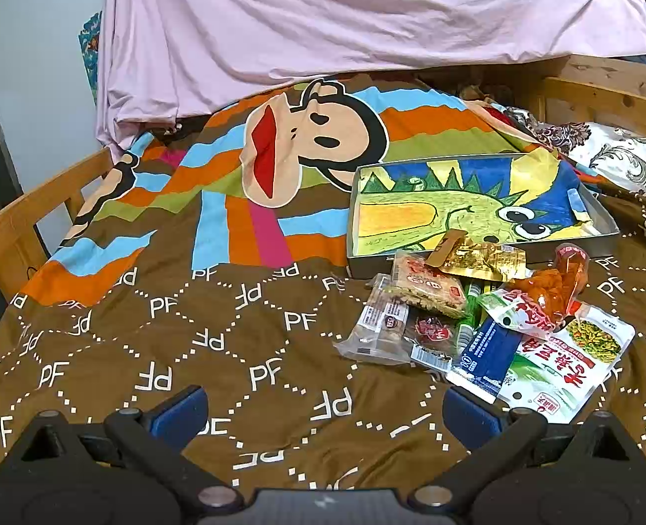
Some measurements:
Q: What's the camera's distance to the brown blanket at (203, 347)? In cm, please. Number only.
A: 32.5
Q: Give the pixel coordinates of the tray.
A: (600, 241)
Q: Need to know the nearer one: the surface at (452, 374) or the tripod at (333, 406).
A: Not in the image.
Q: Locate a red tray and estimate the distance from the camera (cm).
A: Not visible.
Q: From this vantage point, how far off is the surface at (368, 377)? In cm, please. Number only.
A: 28.0
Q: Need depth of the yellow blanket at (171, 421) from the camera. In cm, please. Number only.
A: Can't see any yellow blanket.
